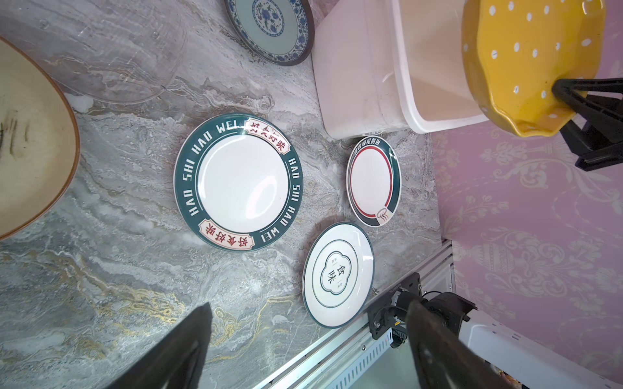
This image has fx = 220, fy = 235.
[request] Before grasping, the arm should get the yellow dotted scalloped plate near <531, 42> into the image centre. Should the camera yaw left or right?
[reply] right
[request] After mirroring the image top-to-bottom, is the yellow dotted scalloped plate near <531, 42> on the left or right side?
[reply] right
